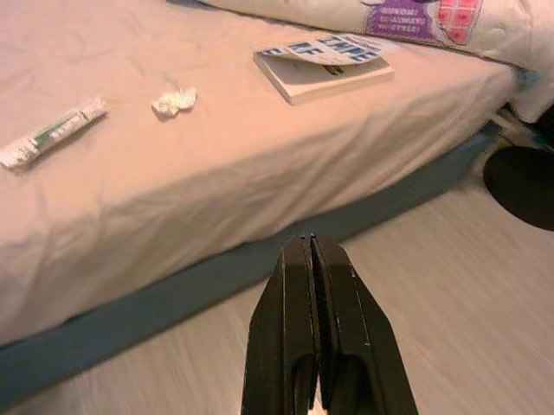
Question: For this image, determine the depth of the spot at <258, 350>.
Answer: 7 centimeters.

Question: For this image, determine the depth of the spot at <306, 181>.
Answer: 61 centimeters.

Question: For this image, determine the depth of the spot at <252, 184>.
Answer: 55 centimeters.

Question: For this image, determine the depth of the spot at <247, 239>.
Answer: 62 centimeters.

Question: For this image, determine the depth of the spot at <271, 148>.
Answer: 52 centimeters.

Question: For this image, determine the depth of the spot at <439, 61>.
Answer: 66 centimeters.

